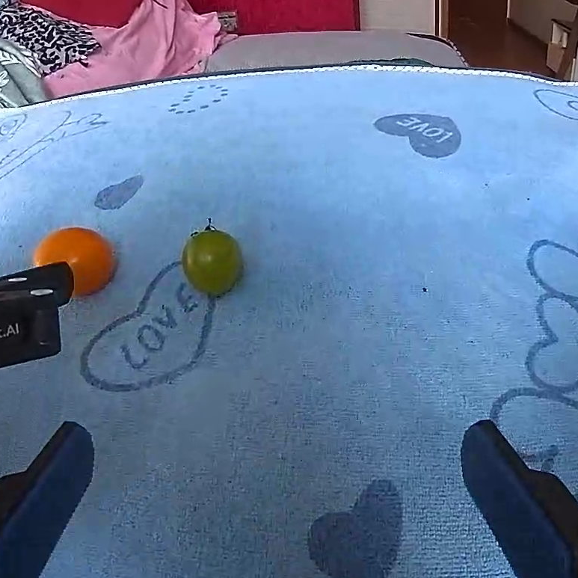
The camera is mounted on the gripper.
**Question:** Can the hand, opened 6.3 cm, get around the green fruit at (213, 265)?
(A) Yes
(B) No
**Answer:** A

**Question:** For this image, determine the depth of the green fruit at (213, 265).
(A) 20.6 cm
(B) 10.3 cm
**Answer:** A

